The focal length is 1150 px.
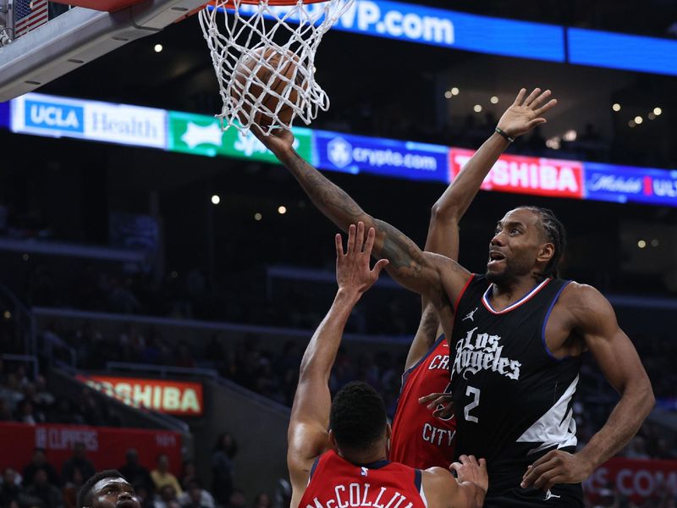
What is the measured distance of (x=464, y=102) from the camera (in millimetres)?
28500

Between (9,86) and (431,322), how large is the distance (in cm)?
189

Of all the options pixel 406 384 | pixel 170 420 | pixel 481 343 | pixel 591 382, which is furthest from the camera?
pixel 591 382

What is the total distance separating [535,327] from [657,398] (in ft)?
63.2

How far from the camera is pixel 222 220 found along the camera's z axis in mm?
27391

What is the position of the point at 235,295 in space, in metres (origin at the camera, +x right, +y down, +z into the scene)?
(-2.10, 0.86, 23.58)

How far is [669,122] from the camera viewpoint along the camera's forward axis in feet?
97.0

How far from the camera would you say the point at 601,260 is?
29203 mm

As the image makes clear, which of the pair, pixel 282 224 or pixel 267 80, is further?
pixel 282 224

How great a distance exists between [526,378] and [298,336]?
1846 cm

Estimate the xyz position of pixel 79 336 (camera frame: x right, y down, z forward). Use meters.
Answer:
(-4.14, 1.32, 18.44)

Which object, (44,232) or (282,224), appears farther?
(282,224)

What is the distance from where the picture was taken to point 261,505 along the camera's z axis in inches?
497

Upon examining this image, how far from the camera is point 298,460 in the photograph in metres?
3.42

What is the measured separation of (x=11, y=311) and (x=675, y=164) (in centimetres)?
1447

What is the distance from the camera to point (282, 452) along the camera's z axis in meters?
17.3

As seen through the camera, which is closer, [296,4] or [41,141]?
[296,4]

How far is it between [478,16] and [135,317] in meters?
9.38

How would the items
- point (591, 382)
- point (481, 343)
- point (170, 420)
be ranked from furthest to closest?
point (591, 382)
point (170, 420)
point (481, 343)

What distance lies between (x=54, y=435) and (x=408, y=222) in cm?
1575

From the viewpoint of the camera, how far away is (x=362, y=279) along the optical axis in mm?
3650

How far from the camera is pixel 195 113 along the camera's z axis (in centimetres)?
2023

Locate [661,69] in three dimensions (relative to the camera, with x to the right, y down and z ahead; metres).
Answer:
(7.01, -4.00, 25.05)
